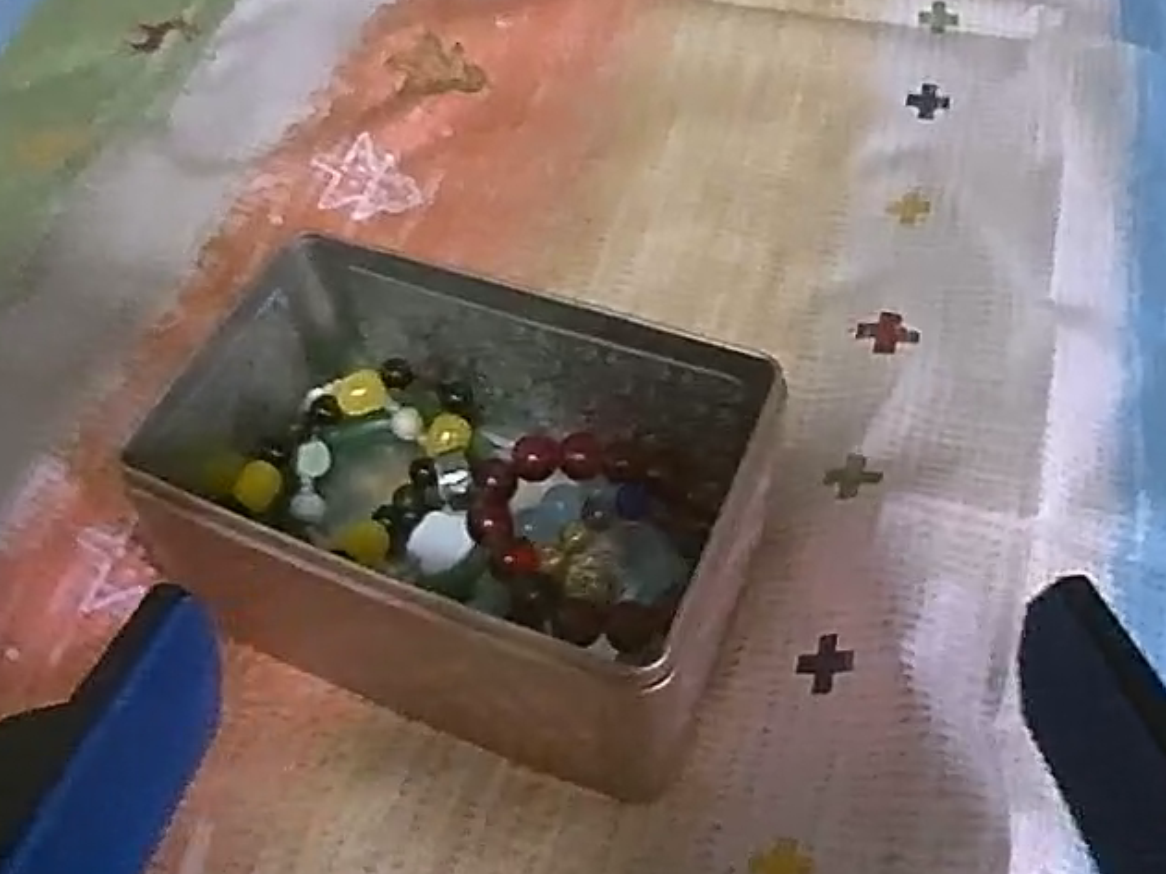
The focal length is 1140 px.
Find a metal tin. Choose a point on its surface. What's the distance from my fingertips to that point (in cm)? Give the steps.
Where the fingertips would meet: pixel (647, 621), depth ~ 12.9 cm
Metal tin: pixel (605, 721), depth ~ 22.9 cm
Ahead = object depth - fingertip depth = 22.9 - 12.9 = 10.0 cm
Right of the fingertips ~ -0.8 cm
Down from the fingertips ~ 5.1 cm
Distance = sqrt(ahead**2 + right**2 + down**2) = sqrt(10.0**2 + (-0.8)**2 + 5.1**2) = 11.3 cm
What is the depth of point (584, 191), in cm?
40.3
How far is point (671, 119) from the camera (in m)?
0.426
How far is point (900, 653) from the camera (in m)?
0.274
